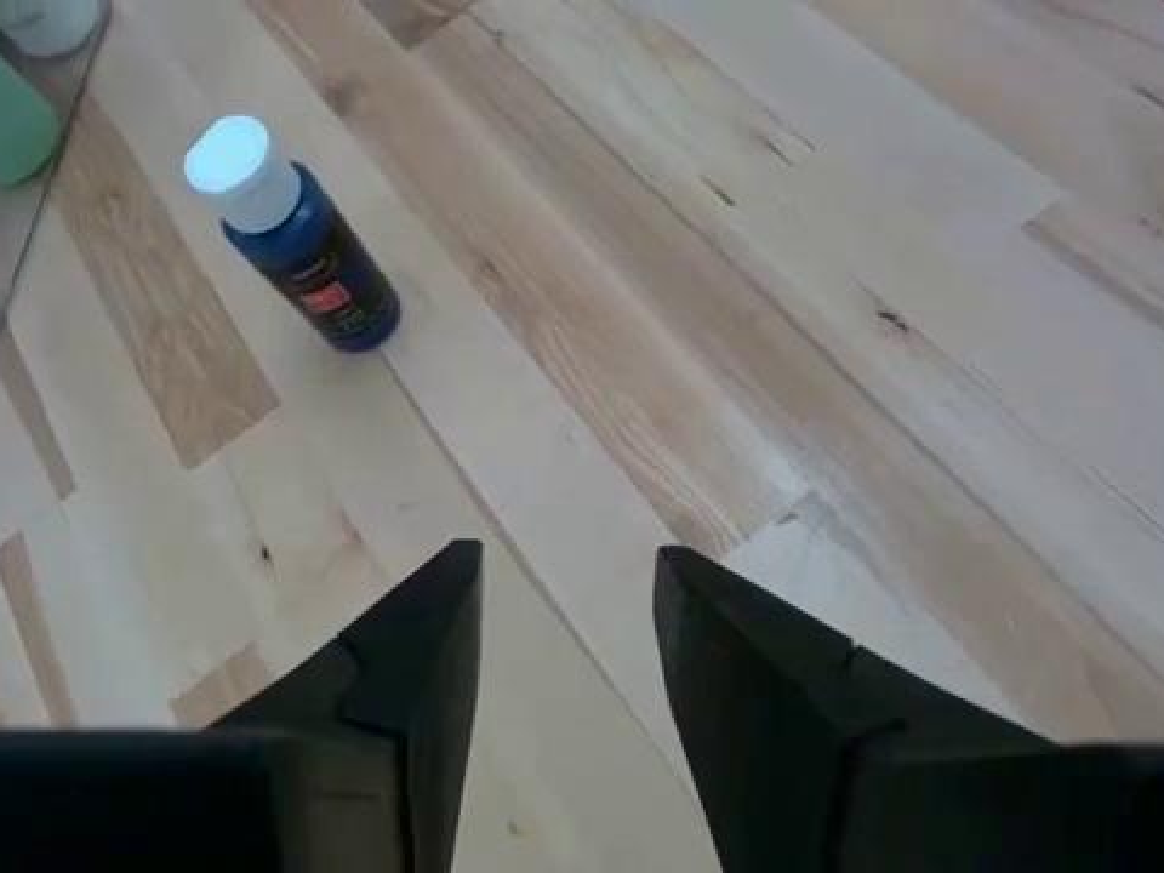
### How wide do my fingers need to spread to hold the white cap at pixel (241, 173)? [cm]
2.1 centimetres.

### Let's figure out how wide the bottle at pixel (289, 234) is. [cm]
3.1 centimetres.

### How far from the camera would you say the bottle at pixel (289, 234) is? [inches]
9.4 inches.

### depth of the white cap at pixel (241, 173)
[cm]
21.9 centimetres.

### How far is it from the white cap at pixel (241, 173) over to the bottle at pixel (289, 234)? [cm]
2.5 centimetres.

